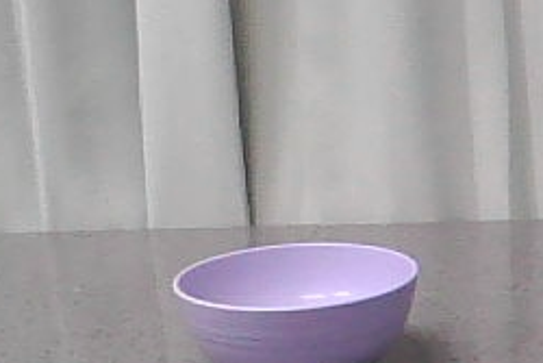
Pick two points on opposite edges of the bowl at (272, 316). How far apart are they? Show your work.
Actual span ≈ 11.6 cm
Edges: (183, 316), (407, 316)
Span in the image = 407 − 183 = 224 px
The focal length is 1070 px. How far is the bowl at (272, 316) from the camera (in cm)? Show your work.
Distance from the camera = focal length × actual span / span in the image = 1070 × 11.6 / 224 = 55.4 cm
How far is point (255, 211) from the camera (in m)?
0.987
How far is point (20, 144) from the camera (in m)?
0.998
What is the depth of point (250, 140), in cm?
97.7
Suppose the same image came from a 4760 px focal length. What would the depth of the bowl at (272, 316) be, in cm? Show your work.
Distance from the camera = focal length × actual span / span in the image = 4760 × 11.6 / 224 = 246.5 cm
